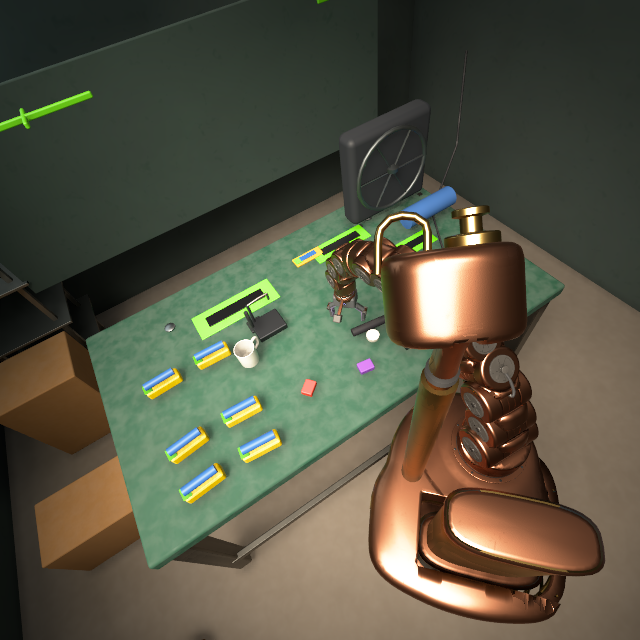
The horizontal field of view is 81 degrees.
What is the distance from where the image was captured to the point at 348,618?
1554 mm

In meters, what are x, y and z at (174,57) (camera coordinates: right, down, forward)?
(-0.563, -1.015, 1.454)

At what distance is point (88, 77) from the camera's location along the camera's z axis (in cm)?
135.7

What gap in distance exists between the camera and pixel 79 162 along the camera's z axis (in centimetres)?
151.5

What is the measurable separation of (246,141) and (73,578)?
2.229 m

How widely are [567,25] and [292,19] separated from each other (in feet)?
4.319

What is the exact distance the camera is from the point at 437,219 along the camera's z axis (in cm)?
172.9

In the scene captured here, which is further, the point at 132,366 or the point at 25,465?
the point at 25,465

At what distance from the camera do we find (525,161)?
91.99 inches

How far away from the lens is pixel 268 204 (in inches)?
113.32

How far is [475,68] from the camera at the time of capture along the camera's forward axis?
2.309 meters

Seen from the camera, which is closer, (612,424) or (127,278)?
(612,424)

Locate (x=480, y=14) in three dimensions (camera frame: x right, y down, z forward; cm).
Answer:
(90.3, -172.0, 211.6)

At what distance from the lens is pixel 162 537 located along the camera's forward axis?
1101 mm

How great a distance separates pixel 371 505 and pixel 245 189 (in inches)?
65.20

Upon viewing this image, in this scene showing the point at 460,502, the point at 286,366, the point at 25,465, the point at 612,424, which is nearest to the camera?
the point at 460,502

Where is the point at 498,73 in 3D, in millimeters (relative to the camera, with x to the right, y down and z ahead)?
(1044, -1442, 2200)

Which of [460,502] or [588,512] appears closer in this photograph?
[460,502]

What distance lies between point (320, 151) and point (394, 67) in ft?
3.825

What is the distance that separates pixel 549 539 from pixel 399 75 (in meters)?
3.018

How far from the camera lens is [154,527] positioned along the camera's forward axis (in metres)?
1.120

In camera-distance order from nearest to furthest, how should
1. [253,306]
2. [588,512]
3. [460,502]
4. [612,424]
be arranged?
1. [460,502]
2. [253,306]
3. [588,512]
4. [612,424]

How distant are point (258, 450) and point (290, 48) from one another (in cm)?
167.6
